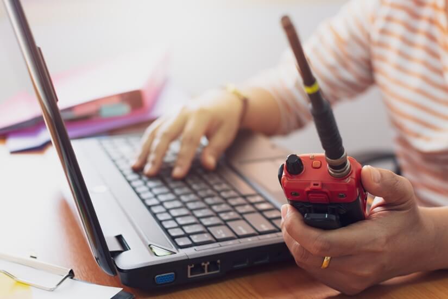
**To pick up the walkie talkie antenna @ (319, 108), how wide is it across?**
0.5 inches

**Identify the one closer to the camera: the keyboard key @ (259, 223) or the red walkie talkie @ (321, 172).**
The red walkie talkie

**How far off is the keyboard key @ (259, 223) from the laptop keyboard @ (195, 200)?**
3.4 inches

